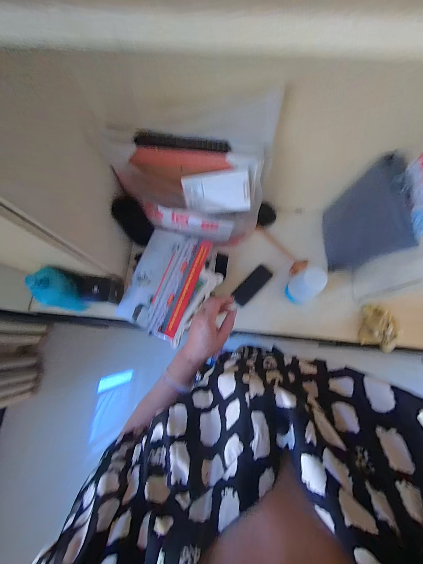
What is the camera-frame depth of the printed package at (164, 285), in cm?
66.7
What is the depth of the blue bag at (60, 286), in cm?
64.7
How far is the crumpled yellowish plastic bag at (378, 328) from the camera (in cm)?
66.2
